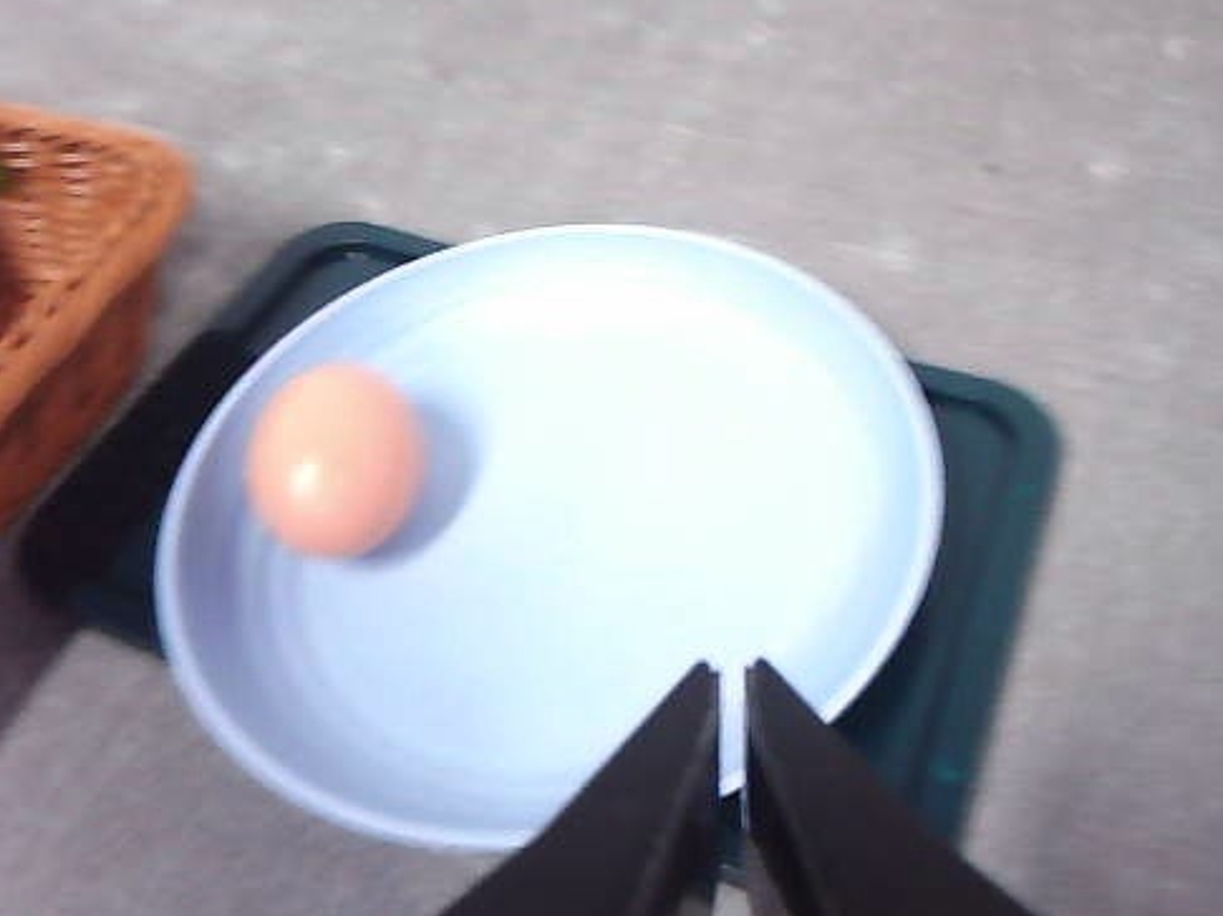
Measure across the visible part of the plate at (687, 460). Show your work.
Physical size ≈ 19.7 cm
Edges: (176, 670), (910, 374)
Apparent size = √((910 - 176)² + (670 - 374)²) = 791 px
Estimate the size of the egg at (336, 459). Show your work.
Physical size ≈ 5.1 cm
Edges: (293, 547), (380, 373)
Apparent size = √((380 - 293)² + (547 - 373)²) = 195 px
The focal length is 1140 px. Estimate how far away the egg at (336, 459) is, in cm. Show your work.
Depth = focal length × physical size / apparent size = 1140 × 5.1 / 195 = 29.8 cm
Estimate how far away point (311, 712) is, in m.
0.28
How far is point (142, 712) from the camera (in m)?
0.30
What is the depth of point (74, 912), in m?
0.26
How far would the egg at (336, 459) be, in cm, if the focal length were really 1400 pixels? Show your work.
Depth = focal length × physical size / apparent size = 1400 × 5.1 / 195 = 36.6 cm
